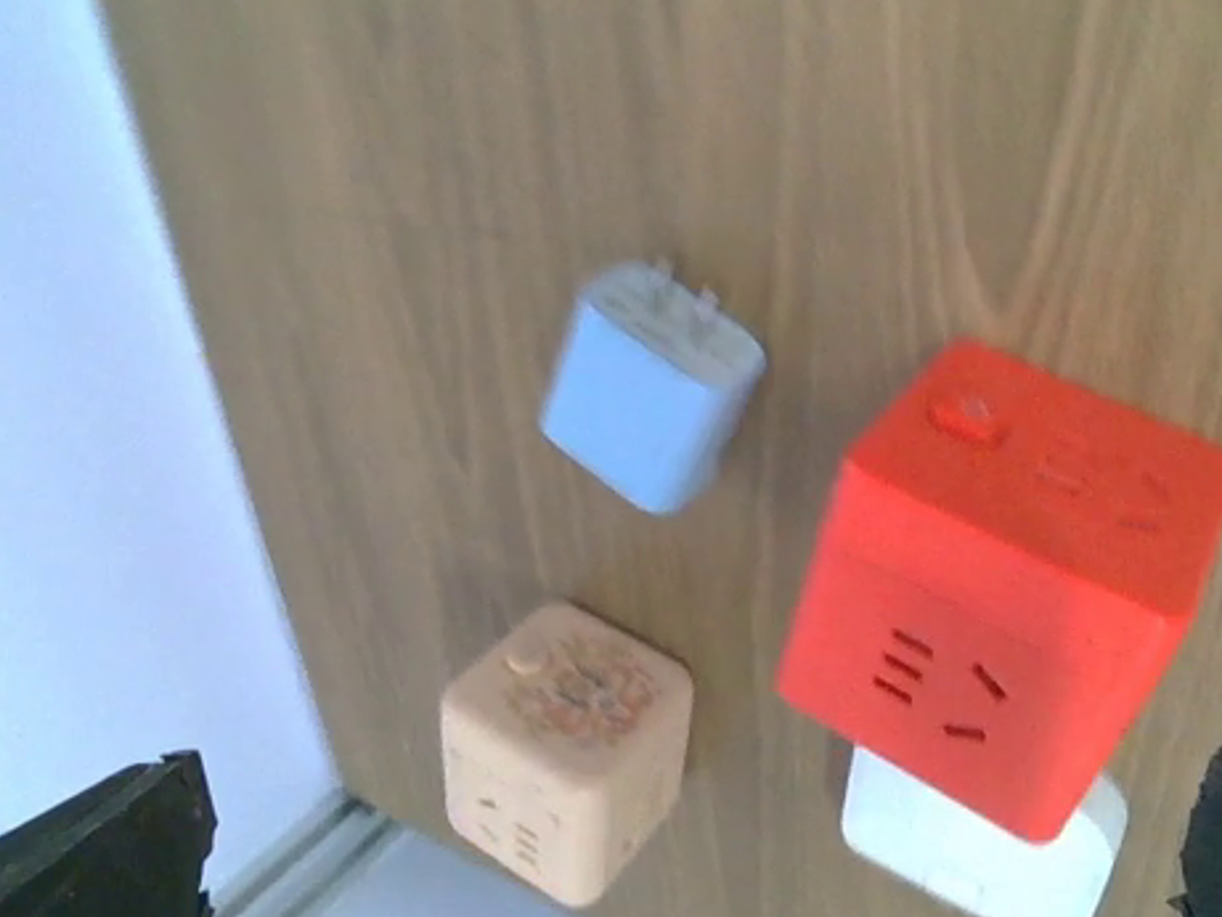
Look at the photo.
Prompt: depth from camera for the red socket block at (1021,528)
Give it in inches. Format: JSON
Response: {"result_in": 6.5}

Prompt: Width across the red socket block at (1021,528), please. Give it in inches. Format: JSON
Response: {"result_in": 2.2}

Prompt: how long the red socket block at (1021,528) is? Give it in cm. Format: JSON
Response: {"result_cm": 8.0}

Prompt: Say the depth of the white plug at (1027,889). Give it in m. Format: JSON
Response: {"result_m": 0.251}

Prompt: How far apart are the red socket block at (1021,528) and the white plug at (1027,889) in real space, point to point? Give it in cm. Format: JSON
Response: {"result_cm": 13.1}

